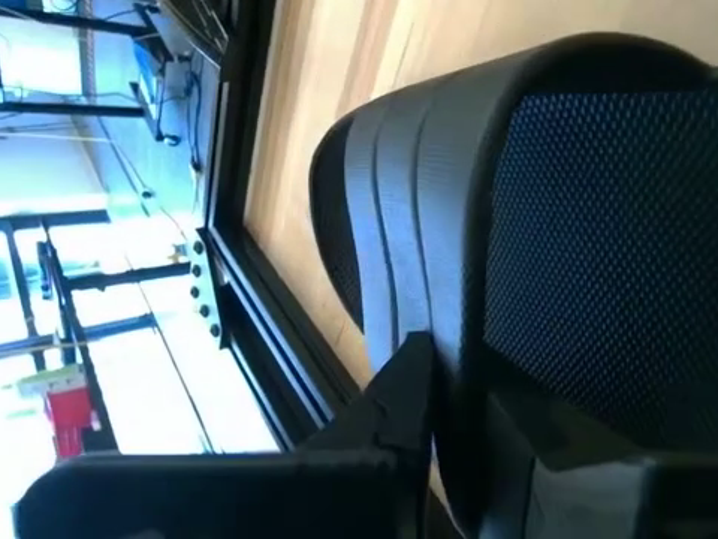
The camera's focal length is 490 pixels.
Of the black slide at (643, 225) and the surface at (410, 512), the one nearer the lens is the surface at (410, 512).
Of the surface at (703, 123) and the surface at (241, 63), the one nearer the lens is the surface at (703, 123).
Of the surface at (661, 166) and the surface at (599, 382), the one nearer the lens is the surface at (661, 166).
